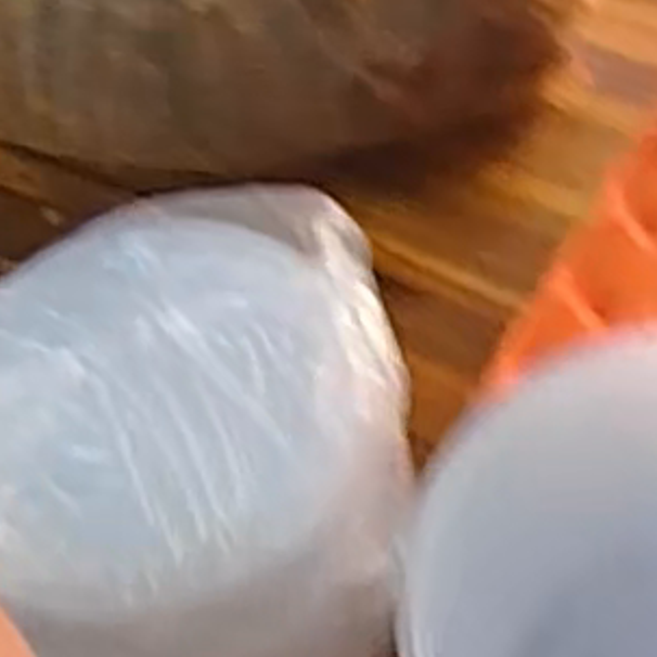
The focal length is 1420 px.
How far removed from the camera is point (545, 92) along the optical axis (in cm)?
71.1

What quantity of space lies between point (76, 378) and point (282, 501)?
0.327 ft

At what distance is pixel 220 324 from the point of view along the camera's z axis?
0.552 metres

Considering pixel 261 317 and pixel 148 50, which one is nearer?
pixel 261 317

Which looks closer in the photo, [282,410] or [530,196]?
[282,410]

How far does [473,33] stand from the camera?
2.153ft

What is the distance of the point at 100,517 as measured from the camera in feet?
1.678

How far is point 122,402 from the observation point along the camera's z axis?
539 mm

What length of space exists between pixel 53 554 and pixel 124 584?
0.030 metres

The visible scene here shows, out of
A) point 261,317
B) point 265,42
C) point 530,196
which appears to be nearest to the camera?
point 261,317

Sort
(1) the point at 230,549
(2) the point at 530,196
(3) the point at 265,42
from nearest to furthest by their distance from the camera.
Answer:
(1) the point at 230,549 < (3) the point at 265,42 < (2) the point at 530,196

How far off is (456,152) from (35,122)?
0.707ft

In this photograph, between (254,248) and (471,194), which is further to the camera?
(471,194)

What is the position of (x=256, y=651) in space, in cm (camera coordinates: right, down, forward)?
(-2.5, 11.6, 52.2)

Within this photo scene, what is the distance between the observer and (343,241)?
574mm

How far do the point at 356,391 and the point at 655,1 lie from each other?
1.206 feet

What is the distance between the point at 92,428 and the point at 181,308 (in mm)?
59

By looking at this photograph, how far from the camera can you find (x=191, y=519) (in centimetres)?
50.5

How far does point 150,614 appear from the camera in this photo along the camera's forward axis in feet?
1.570

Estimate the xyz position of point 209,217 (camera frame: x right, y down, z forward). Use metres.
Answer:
(-0.049, -0.045, 0.580)

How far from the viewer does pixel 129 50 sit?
637mm

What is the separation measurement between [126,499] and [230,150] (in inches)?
8.44

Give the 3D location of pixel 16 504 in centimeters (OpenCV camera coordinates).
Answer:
(-11.3, 6.3, 52.6)
